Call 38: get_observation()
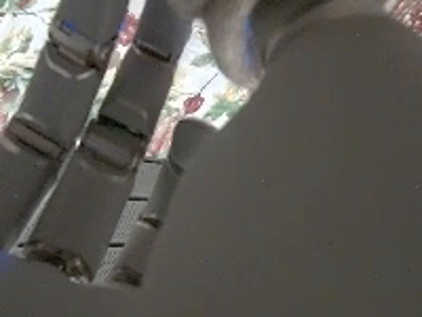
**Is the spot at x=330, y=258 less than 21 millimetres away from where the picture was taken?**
no

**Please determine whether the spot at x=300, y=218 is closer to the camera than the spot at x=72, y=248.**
yes

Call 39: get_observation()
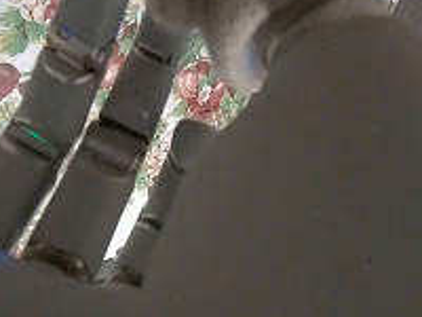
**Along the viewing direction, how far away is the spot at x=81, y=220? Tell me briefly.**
Roughly 108 millimetres.

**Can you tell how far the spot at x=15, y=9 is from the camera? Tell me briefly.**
That's 518 millimetres.

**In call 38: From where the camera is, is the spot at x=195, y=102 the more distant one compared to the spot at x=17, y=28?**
yes

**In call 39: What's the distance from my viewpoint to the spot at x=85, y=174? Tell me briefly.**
Looks like 112 millimetres.

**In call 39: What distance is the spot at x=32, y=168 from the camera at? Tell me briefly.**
That's 105 millimetres.

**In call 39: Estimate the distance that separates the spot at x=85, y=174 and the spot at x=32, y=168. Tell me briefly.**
The distance is about 12 millimetres.

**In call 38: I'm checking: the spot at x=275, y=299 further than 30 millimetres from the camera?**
yes

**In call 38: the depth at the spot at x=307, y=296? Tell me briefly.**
The depth is 50 millimetres.

